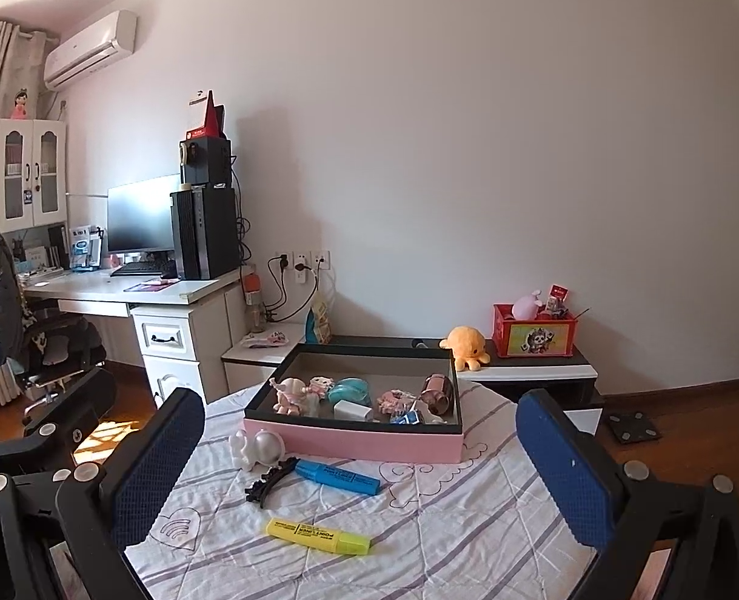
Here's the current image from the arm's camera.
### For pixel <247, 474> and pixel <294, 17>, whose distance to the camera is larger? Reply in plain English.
Pixel <294, 17>.

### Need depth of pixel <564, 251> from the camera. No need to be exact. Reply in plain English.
It's roughly 5 feet from the lens.

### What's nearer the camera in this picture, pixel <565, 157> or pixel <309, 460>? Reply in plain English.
Pixel <309, 460> is nearer the lens.

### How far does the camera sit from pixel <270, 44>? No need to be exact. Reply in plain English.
5 feet or so.

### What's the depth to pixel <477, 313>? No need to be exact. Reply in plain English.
5 feet from the camera.

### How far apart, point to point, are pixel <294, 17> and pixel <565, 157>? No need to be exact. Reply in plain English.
About 5 feet apart.

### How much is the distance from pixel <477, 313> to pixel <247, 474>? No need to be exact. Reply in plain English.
Somewhere around 4 feet.

